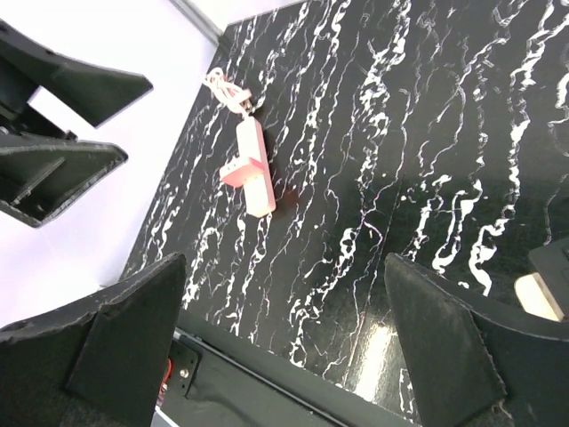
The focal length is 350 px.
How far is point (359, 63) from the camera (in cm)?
60.3
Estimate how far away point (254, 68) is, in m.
0.78
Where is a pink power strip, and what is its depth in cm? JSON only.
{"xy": [247, 169], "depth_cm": 59.7}
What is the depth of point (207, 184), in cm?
72.7
